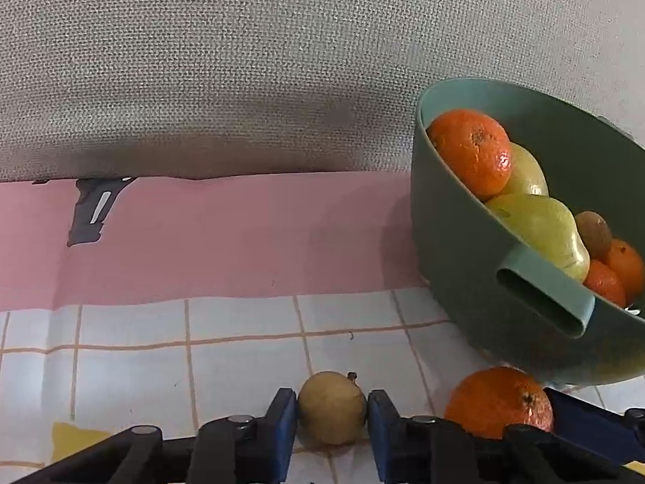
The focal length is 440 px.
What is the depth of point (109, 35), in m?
0.20
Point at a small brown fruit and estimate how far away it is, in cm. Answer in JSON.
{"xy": [593, 228], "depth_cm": 20.8}
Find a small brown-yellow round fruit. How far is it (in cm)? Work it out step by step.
Location: (329, 399)
Edge pixels: (331, 371), (331, 445)
Size in the image = 445 − 371 = 74 px
Real size ≈ 2.6 cm
Distance from the camera = focal length × real size ÷ size in the image = 440 × 2.6 ÷ 74 = 15.5 cm
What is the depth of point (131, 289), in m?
0.18
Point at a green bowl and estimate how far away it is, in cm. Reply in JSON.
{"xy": [642, 212], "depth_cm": 23.8}
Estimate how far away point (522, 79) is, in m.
0.28
